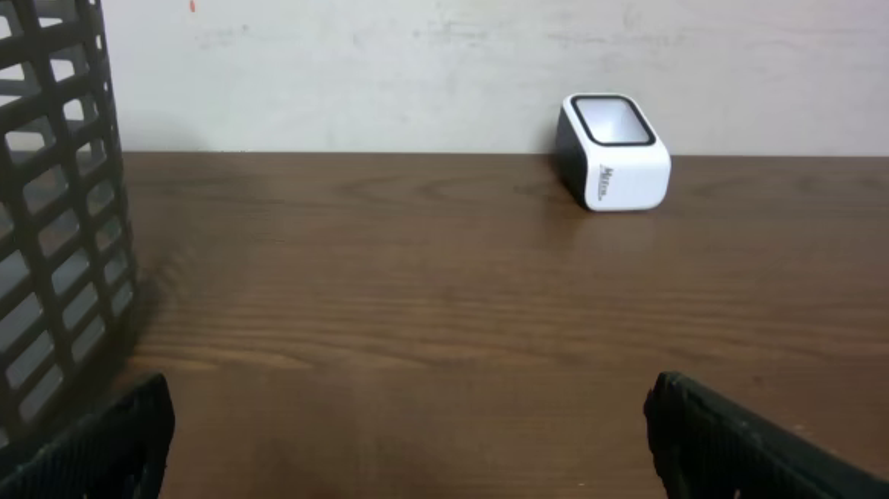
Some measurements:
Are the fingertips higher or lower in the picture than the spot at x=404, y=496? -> Higher
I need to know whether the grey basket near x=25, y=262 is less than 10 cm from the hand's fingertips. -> No
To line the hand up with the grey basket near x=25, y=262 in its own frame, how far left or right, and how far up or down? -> Left: 16.3 cm / down: 3.4 cm
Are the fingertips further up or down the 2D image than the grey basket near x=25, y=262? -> Down
